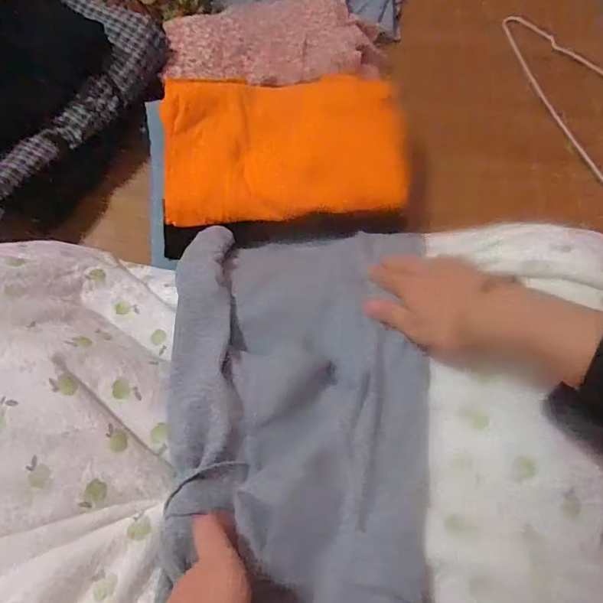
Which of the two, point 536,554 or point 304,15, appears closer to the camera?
point 536,554

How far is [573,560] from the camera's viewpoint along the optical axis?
0.334 m

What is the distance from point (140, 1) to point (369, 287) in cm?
67.6

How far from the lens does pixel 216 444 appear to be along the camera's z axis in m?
0.363

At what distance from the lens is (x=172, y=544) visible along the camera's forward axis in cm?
32.6

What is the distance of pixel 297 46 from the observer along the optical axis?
681mm

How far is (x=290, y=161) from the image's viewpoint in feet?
1.885

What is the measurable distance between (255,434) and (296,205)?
0.293 m

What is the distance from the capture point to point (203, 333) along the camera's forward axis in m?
0.418

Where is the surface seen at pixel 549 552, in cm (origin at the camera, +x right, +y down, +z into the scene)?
(17.1, 17.2, 33.2)

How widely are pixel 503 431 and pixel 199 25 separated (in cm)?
66.4

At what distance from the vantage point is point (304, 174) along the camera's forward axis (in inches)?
22.67

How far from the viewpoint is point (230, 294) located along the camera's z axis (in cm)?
47.5

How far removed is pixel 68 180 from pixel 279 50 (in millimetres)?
337

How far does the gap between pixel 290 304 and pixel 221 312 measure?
6.9 cm

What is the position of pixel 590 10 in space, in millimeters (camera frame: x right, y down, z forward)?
(475, -479, 795)

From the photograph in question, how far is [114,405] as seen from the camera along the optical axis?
0.362m

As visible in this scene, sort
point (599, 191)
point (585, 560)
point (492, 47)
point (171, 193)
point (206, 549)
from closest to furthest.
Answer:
point (206, 549), point (585, 560), point (171, 193), point (599, 191), point (492, 47)

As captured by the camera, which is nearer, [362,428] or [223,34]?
[362,428]

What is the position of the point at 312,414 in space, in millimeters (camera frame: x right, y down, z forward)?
(9, 92, 394)

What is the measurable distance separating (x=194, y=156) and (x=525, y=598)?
517 millimetres

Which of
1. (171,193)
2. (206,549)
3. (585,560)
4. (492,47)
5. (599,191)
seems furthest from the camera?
(492,47)

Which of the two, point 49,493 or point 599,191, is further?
point 599,191
